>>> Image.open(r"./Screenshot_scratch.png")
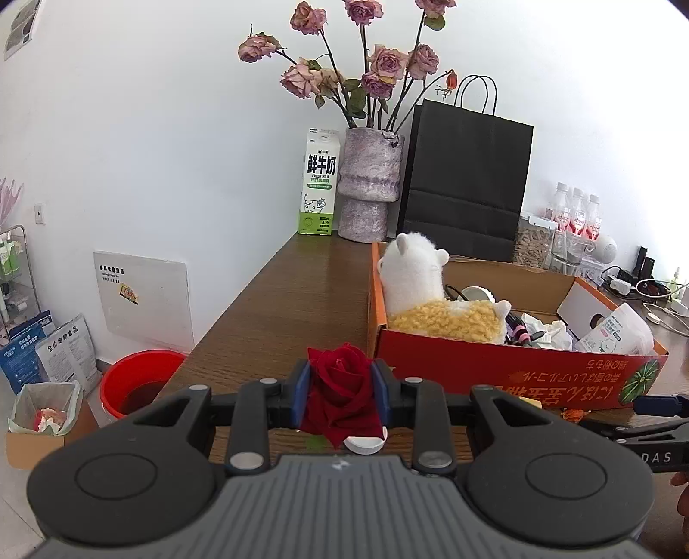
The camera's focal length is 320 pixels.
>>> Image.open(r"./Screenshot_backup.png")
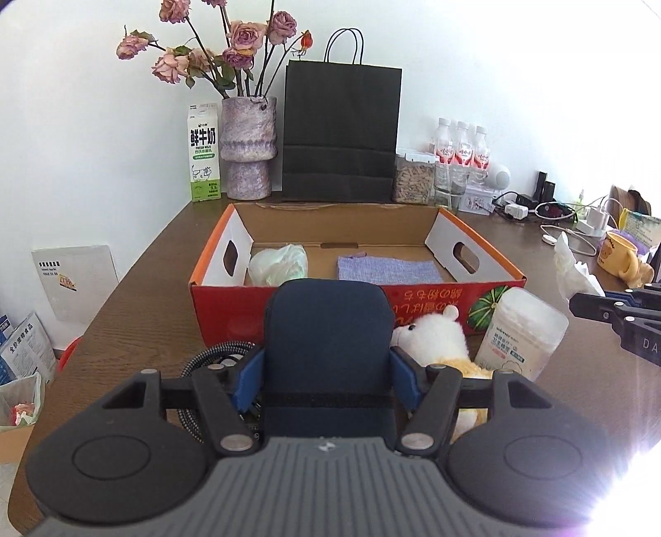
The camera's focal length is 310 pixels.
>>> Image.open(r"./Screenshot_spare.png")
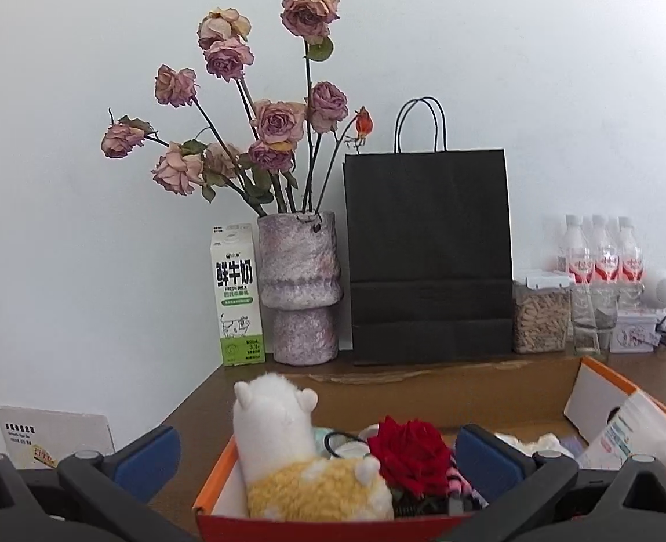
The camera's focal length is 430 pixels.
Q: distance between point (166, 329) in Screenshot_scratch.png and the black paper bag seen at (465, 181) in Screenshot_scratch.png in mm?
approx 989 millimetres
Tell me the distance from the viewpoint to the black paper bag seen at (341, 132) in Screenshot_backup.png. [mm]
631 millimetres, roughly.
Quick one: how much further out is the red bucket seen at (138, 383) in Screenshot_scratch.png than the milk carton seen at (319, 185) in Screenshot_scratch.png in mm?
Approximately 235 millimetres.
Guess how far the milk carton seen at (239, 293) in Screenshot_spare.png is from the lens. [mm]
Around 698 millimetres.
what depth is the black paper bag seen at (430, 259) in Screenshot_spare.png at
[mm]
That's 651 millimetres.
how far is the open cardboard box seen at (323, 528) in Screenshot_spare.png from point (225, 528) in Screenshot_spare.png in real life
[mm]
About 52 millimetres apart.
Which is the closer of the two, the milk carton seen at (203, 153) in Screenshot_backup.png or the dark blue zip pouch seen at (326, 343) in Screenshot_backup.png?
The dark blue zip pouch is closer to the camera.
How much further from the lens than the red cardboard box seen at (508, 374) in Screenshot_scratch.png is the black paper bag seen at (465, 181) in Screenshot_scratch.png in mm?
Depth difference is 400 millimetres.
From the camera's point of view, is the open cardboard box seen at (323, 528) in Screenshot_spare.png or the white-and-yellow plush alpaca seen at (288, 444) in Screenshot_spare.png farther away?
The white-and-yellow plush alpaca, by depth.
